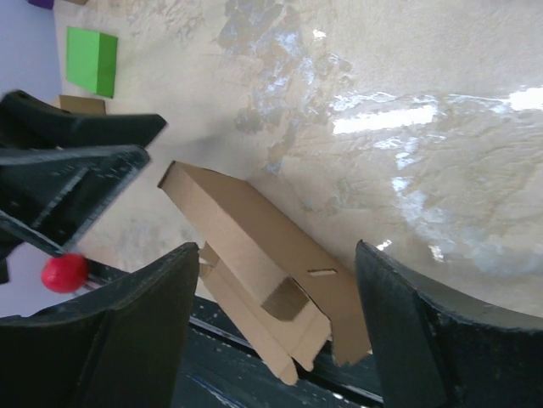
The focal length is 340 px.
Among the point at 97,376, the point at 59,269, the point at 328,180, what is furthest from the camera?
the point at 59,269

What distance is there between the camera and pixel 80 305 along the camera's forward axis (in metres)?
0.08

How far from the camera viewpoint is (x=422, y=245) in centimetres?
21.0

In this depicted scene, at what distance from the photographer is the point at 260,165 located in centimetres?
29.9

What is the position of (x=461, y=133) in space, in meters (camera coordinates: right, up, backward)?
(0.104, 0.043, -0.189)

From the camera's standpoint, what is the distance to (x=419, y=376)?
8.2 cm

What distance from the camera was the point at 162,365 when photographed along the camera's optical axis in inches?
4.10

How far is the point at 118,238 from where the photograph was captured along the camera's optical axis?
52.6 centimetres

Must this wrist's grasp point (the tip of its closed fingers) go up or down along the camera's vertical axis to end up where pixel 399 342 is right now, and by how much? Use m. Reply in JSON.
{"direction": "down", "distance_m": 0.020}

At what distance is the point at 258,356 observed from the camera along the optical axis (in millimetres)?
328

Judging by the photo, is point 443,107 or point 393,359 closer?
point 393,359

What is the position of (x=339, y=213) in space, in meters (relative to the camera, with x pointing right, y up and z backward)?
(0.046, -0.003, -0.248)

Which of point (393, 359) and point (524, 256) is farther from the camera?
point (524, 256)

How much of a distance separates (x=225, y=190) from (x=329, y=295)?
0.360ft

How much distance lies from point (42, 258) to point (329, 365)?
2.079 ft

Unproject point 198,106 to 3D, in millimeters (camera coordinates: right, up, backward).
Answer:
(-84, 108, -351)

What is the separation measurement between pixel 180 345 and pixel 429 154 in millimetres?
172

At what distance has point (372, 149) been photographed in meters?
0.23

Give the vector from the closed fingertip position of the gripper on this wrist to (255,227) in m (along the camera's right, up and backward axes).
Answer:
(-0.013, 0.006, -0.067)

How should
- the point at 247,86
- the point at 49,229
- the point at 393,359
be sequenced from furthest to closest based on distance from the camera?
the point at 247,86 → the point at 49,229 → the point at 393,359

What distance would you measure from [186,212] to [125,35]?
0.35m

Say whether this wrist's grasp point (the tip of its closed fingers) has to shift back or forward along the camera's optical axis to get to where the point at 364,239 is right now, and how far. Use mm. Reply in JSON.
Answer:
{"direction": "forward", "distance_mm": 88}

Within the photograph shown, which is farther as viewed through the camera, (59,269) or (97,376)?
(59,269)

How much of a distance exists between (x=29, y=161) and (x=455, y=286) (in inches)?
10.29

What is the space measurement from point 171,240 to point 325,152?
0.813ft

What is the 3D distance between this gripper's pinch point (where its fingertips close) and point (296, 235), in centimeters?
10.3

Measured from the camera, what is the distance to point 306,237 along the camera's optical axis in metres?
0.26
